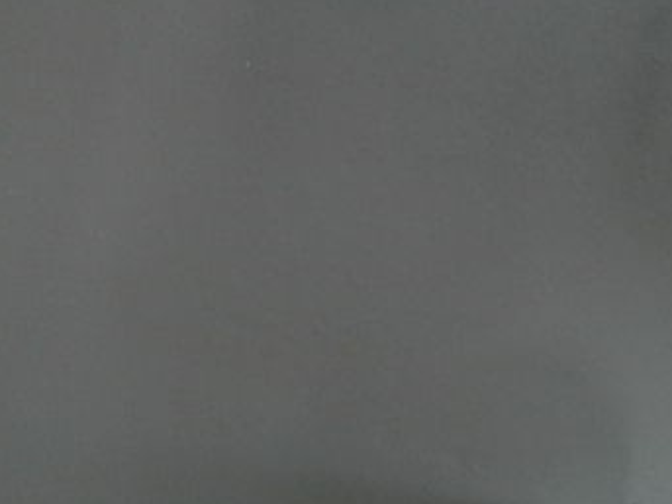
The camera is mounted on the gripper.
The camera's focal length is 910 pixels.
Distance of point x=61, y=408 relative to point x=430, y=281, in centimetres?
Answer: 14.2
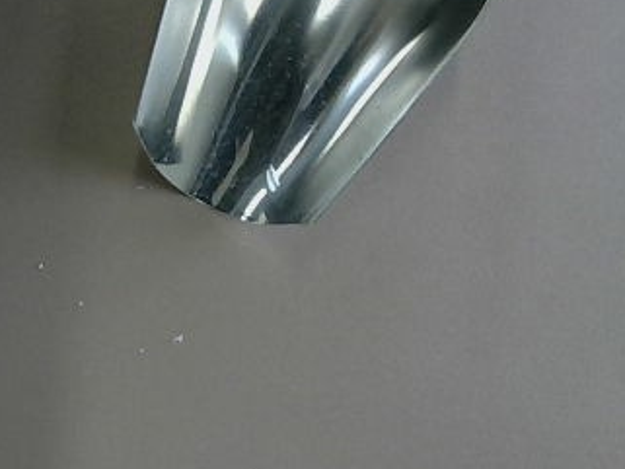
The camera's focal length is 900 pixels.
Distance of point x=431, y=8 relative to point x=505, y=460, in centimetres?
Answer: 16.2
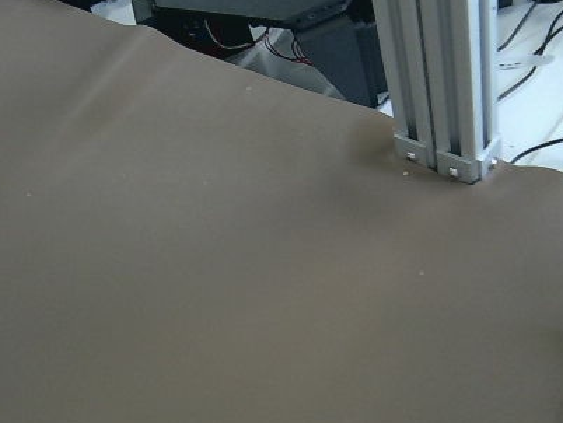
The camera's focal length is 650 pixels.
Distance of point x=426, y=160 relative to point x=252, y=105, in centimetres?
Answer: 17.3
